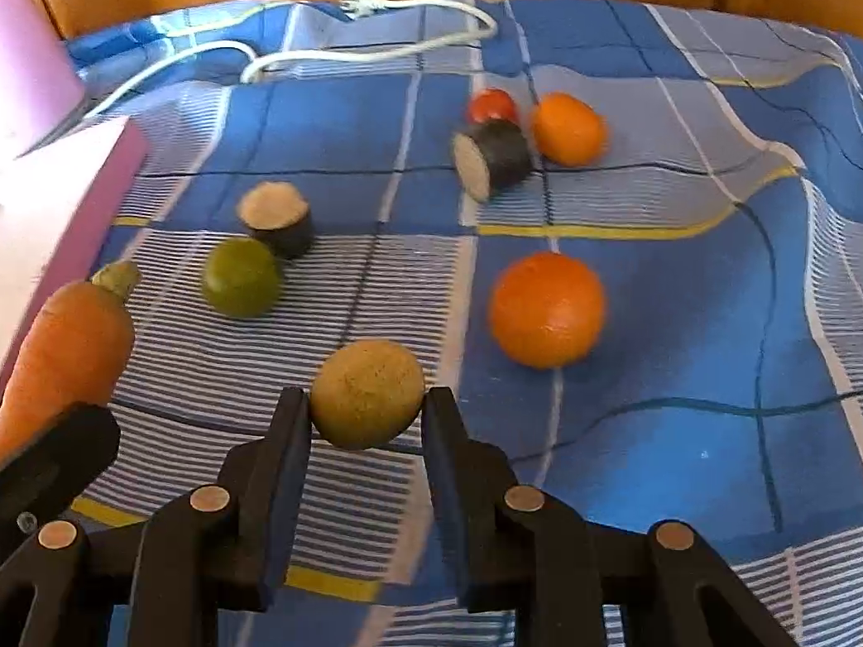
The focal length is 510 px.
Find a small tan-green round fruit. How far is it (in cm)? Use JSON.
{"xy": [368, 388], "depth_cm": 11.2}
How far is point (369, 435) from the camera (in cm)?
11.1
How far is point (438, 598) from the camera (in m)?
0.12
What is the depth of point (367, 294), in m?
0.21
